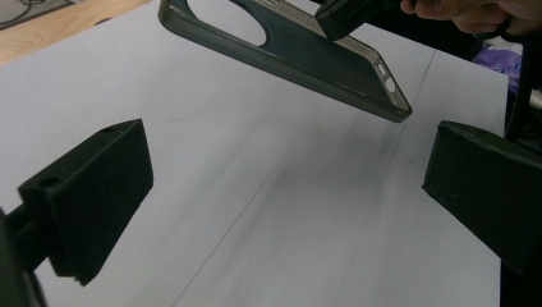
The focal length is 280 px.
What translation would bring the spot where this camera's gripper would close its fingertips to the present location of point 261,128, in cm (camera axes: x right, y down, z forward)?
(-1.5, -2.1, 17.6)

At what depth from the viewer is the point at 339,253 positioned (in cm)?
21.6

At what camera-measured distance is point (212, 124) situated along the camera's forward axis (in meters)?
0.28

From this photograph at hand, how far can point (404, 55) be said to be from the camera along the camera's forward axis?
1.333ft

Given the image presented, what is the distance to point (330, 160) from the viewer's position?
10.70 inches

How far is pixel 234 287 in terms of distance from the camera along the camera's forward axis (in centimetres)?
19.2

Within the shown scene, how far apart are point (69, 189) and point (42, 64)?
13.24 inches

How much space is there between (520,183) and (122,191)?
97 millimetres

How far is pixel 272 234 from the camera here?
8.61 inches

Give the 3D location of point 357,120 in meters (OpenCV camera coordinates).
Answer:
(0.096, -0.037, 0.310)

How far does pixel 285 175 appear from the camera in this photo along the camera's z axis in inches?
9.99

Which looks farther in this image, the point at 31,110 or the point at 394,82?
the point at 31,110

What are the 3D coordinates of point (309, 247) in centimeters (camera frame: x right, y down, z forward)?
(3.0, 7.3, 21.6)

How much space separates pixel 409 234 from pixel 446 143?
182 millimetres

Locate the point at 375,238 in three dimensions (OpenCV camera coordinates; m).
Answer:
(0.086, 0.070, 0.228)

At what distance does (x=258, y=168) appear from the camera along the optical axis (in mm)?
255

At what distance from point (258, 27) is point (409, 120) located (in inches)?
9.63

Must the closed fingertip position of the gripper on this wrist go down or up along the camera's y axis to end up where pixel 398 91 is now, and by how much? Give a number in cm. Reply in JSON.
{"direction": "up", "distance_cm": 4.2}

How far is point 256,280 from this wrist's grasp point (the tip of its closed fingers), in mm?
131

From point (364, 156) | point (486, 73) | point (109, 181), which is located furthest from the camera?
point (486, 73)

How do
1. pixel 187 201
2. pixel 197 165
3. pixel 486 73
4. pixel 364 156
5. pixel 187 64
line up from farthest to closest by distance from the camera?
pixel 486 73, pixel 187 64, pixel 364 156, pixel 197 165, pixel 187 201

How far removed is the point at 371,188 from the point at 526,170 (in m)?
0.20

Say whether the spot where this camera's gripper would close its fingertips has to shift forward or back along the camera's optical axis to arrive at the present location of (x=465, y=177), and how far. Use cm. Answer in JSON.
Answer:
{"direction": "back", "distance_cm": 3.2}

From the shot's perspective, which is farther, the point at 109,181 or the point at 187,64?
the point at 187,64

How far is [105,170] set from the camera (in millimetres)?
67

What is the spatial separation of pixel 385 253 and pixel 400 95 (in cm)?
12.5

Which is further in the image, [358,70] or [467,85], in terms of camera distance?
[467,85]
